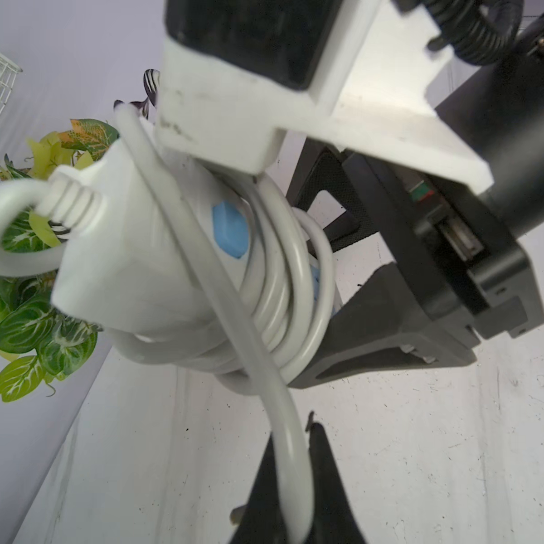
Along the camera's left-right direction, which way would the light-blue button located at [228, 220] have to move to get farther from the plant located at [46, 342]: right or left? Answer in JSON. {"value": "right"}
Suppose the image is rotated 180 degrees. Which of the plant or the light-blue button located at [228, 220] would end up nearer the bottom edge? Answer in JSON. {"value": "the light-blue button"}
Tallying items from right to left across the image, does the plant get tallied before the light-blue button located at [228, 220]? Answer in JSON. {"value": "no"}
